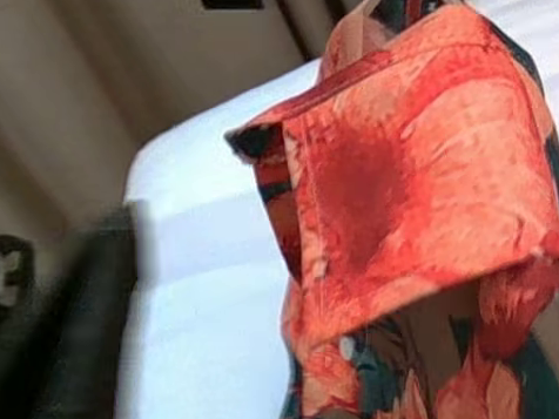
Question: how far away is the spot at pixel (186, 242) from the camera in this shot
Use cm.
Answer: The depth is 71.7 cm.

Question: For this image, determine the depth of the spot at pixel (264, 264). Use cm.
Answer: 63.7 cm.

Question: Estimate the camera's range to the spot at pixel (159, 362). Use cm.
Answer: The depth is 61.9 cm.

